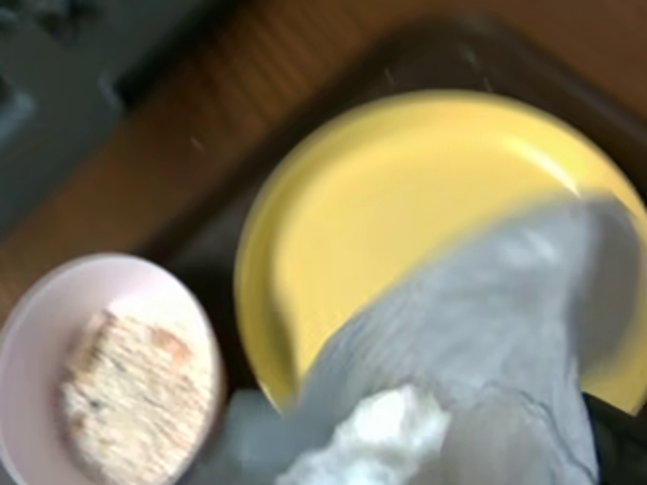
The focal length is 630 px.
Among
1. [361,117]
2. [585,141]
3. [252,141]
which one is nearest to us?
[585,141]

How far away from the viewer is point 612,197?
297 mm

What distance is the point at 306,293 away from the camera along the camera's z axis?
32.2cm

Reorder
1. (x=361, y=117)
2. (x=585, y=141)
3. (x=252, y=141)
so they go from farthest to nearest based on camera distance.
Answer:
1. (x=252, y=141)
2. (x=361, y=117)
3. (x=585, y=141)

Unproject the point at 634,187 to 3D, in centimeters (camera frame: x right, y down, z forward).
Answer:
(14.1, -2.5, 31.3)

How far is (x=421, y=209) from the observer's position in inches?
12.79

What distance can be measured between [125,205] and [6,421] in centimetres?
13.7

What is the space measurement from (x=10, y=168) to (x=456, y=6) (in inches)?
10.74

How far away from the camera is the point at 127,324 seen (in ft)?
1.07

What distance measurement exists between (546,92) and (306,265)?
0.486 ft

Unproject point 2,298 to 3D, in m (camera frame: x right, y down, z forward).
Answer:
(-0.197, 0.035, 0.366)

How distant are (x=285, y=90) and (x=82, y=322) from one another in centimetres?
17.5

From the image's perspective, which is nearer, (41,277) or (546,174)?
(546,174)

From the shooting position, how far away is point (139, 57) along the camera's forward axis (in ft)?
1.21

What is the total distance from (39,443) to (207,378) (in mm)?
93

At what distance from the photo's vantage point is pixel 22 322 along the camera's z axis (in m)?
0.31

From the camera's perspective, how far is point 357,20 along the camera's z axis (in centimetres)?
37.4

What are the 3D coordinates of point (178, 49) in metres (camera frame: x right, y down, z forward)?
(-0.092, -0.122, 0.388)

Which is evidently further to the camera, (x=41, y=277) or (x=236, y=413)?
(x=41, y=277)

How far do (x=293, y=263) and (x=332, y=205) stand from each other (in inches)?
1.43

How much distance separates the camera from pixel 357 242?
0.33 meters

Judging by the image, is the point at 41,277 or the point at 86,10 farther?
the point at 41,277

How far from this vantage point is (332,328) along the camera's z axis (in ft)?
1.03
